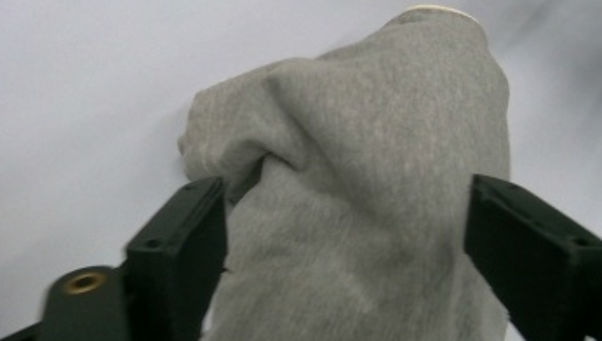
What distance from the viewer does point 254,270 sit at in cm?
14.1

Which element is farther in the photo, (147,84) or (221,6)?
(221,6)

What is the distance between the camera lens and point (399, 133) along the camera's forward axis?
0.141m

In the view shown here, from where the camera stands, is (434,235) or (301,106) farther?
(301,106)

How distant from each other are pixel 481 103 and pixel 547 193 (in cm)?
13.7

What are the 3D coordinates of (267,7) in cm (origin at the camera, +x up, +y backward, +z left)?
(12.8, -29.9, 2.6)

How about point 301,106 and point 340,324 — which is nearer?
point 340,324

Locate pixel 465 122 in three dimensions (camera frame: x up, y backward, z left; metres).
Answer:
(0.018, -0.138, -0.061)

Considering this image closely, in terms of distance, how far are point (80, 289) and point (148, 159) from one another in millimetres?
166

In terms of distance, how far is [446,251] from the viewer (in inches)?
4.37

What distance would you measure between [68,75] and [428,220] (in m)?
0.242

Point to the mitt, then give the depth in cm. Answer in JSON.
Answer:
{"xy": [357, 187], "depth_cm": 12.9}

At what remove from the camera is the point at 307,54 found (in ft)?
0.917

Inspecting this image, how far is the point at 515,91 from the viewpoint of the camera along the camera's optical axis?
28.8 cm

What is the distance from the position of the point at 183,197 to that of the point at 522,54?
0.322 meters

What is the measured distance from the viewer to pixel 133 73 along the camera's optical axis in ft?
0.828

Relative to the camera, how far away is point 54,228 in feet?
0.648

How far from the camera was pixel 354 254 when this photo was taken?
0.125m
